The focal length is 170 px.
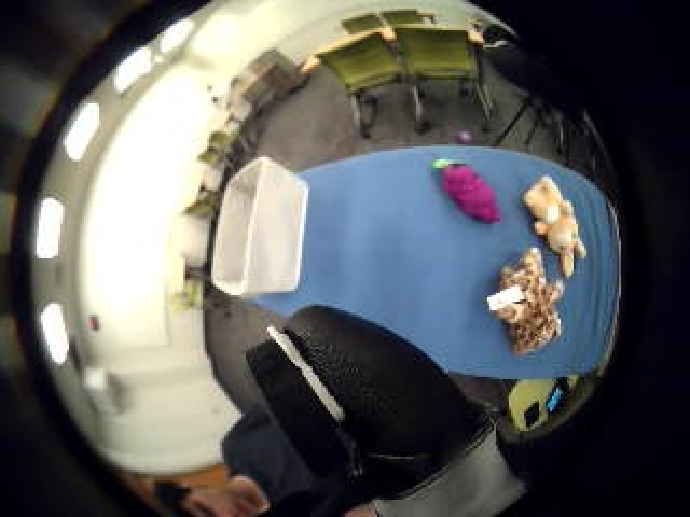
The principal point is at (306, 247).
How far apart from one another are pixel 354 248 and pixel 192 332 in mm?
3541

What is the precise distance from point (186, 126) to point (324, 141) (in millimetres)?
2595

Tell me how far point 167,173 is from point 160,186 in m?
0.240

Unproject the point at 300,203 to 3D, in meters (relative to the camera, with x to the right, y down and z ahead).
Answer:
(-0.017, -0.125, 0.464)

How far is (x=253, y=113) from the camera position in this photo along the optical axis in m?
2.663

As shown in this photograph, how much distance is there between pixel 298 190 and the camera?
18.00 inches

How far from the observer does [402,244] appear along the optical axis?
0.992 ft

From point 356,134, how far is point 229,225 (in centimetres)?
135.1

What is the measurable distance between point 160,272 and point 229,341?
1615 mm

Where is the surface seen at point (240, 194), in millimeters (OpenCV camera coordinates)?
(-234, -187, 552)

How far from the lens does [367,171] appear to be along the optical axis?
369 mm

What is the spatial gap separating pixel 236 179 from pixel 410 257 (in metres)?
0.544

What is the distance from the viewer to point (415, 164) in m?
0.296

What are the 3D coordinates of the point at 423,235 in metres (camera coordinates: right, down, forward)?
(0.222, -0.022, 0.277)

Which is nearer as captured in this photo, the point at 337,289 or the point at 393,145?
the point at 337,289

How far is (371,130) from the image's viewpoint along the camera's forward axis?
3.805ft

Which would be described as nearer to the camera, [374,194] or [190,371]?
[374,194]

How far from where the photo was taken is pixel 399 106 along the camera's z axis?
1.008 m

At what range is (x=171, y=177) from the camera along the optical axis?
212.5cm

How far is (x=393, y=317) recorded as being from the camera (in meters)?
0.293

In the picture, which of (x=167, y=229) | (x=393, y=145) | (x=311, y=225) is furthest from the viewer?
(x=167, y=229)

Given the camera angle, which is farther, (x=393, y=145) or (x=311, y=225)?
(x=393, y=145)

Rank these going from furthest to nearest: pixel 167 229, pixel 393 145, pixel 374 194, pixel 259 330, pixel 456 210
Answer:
pixel 167 229
pixel 259 330
pixel 393 145
pixel 374 194
pixel 456 210
